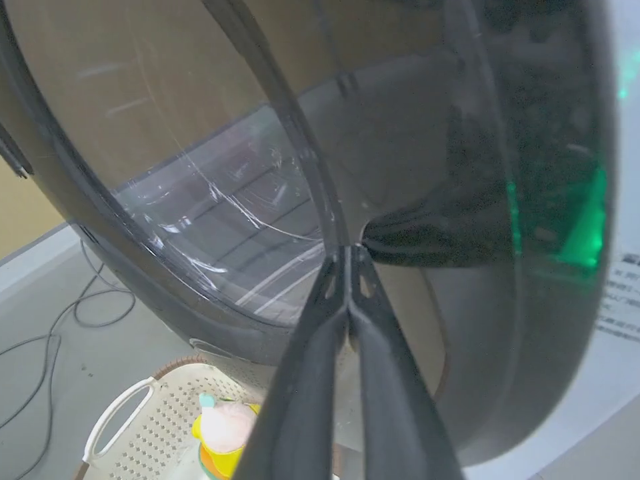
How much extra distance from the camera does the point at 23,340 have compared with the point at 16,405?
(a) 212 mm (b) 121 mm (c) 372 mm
b
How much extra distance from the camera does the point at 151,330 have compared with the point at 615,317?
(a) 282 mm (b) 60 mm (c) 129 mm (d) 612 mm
d
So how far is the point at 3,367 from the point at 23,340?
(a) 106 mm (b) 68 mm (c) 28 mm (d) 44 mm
b
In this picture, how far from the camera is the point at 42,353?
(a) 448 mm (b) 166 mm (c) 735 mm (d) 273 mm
c
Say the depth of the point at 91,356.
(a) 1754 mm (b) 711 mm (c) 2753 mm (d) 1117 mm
b
